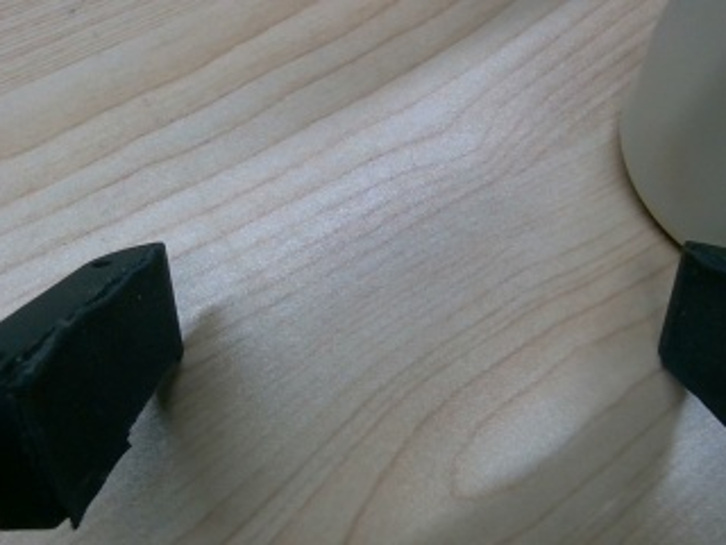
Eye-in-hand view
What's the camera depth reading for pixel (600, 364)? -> 93 mm
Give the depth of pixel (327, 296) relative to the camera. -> 101 mm
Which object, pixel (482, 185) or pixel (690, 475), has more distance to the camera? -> Pixel (482, 185)
